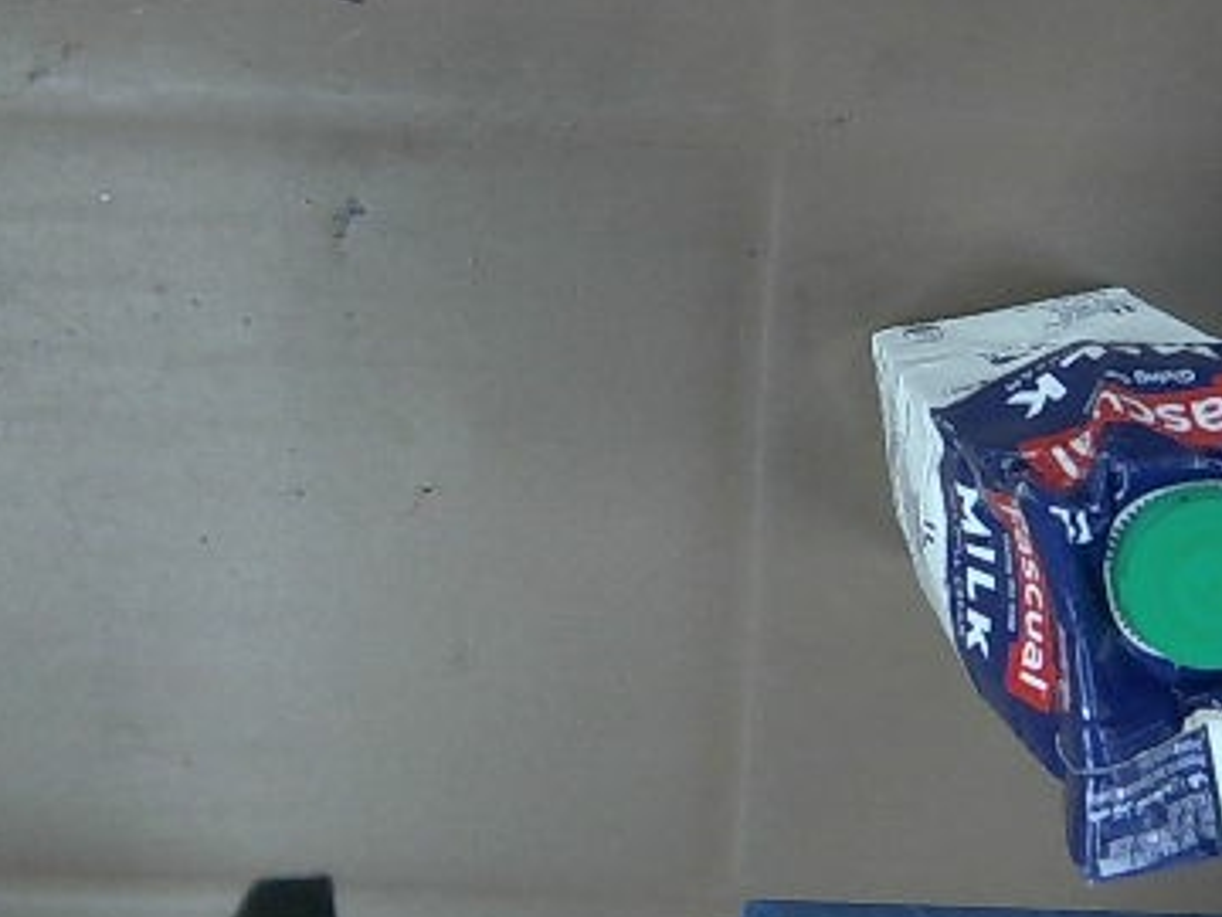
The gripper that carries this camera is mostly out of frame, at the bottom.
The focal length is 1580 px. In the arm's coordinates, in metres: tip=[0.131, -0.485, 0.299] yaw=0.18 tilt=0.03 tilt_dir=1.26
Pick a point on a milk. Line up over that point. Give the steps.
Milk: pixel (1149, 582)
Where the gripper would land: (730, 457)
Offset right in the image ≈ 0.068 m
Offset up in the image ≈ 0.006 m, ignoring height (the point only appears below the landing spot because of the viewpoint)
Image right, in the arm's axes = (cos(yaw), sin(yaw)) = (cos(0.18), sin(0.18)) = (0.984, 0.179)
Image up, in the arm's axes = (-sin(yaw), cos(yaw)) = (-0.179, 0.984)
Move = offset right · image right + offset up · image up = 0.068 · (0.984, 0.179) + 0.006 · (-0.179, 0.984) = (0.066, 0.018) m
Target = tip + move = (0.131, -0.485) + (0.066, 0.018) = (0.197, -0.467) m
Distance to move = √(0.066² + 0.018²) = 0.068 m
Lined up already (within 0.02 m)? 0.068 ≥ 0.02, so no
